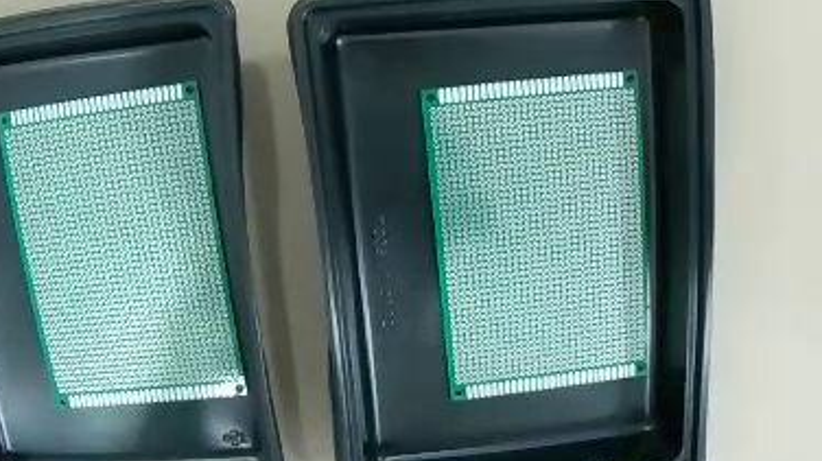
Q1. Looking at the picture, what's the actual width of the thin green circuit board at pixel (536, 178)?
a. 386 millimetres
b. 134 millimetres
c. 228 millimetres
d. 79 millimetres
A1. d

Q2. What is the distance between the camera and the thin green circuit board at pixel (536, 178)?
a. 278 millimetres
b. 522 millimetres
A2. a

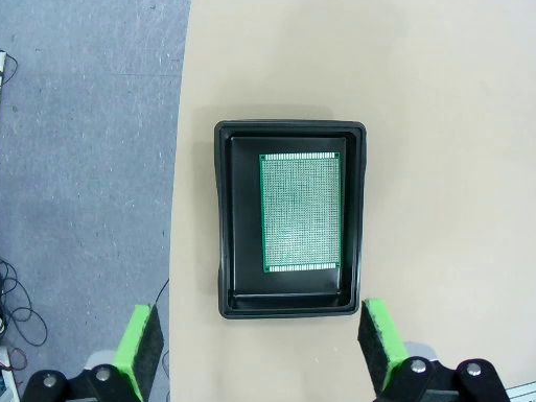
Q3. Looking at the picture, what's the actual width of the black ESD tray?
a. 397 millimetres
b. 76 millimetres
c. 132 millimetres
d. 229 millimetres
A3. c

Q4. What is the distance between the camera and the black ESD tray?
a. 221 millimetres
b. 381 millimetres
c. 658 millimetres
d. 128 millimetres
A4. b

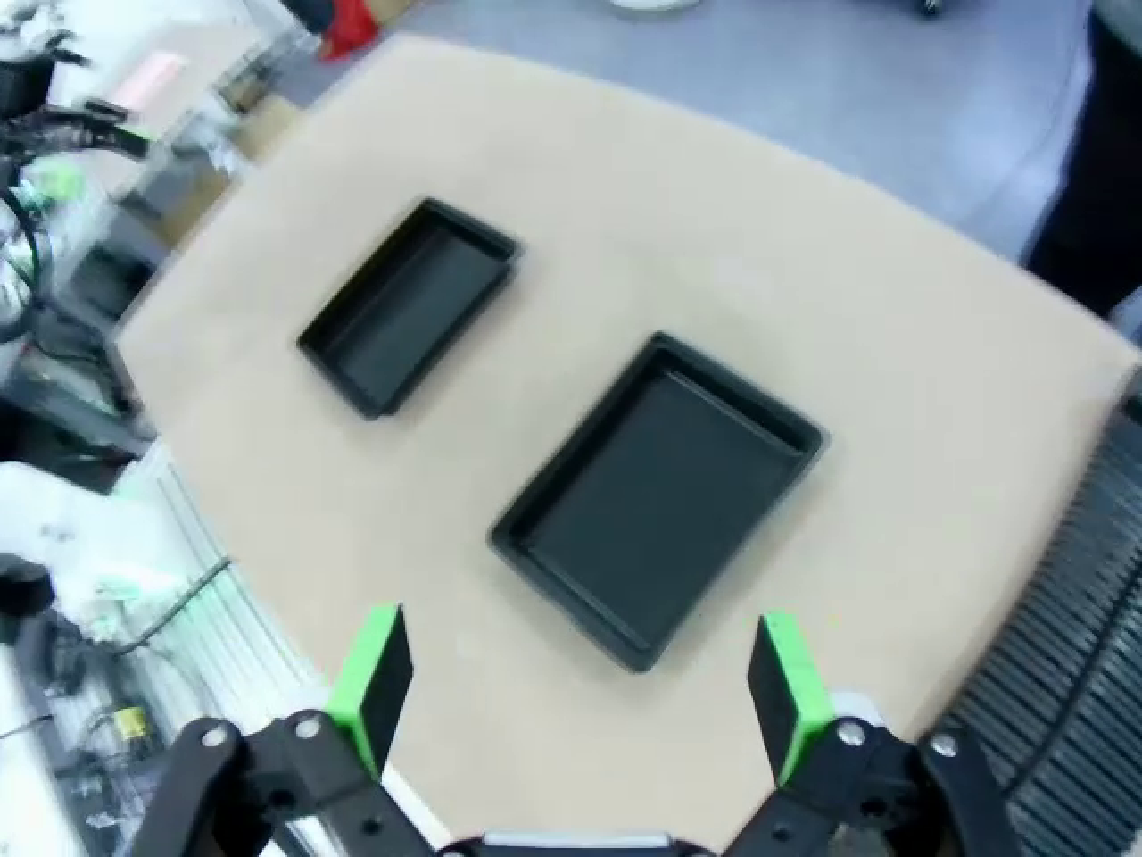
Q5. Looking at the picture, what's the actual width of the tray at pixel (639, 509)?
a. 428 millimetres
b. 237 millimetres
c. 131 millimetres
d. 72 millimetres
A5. c

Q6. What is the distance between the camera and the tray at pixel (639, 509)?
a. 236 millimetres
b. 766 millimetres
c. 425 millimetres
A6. c

